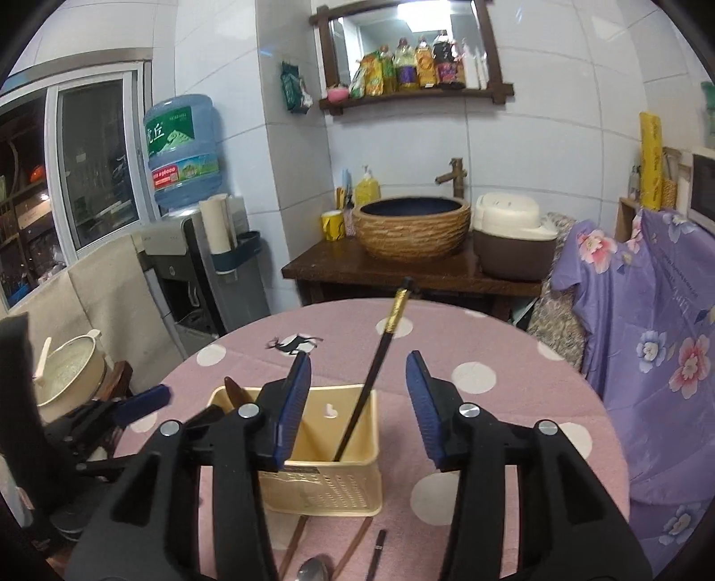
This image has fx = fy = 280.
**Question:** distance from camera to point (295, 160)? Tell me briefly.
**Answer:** It's roughly 0.896 m from the lens.

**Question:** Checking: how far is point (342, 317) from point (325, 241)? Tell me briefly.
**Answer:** 0.568 m or so.

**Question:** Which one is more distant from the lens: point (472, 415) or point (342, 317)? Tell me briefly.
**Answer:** The farther one is point (342, 317).

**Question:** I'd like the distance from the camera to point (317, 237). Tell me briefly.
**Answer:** Somewhere near 1.082 m.

